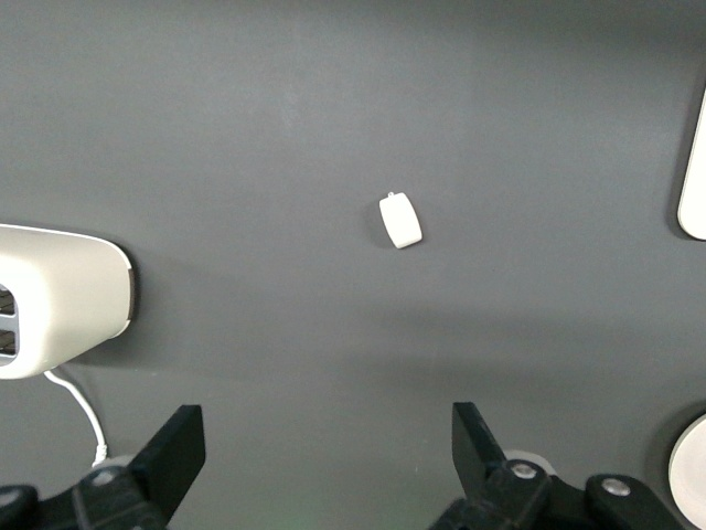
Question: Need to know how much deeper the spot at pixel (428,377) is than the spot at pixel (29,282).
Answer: 16.3 centimeters

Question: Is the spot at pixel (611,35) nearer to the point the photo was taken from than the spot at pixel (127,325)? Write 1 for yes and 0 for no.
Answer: 1

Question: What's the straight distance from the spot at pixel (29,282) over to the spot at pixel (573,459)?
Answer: 68.3 centimeters

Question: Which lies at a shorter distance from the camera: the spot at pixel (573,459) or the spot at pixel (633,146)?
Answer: The spot at pixel (633,146)

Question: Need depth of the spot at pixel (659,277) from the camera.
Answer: 53.0 centimeters

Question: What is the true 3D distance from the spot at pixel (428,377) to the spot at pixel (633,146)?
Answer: 37.8 centimeters

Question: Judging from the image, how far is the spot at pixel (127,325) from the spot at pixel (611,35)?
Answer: 70.1 centimeters

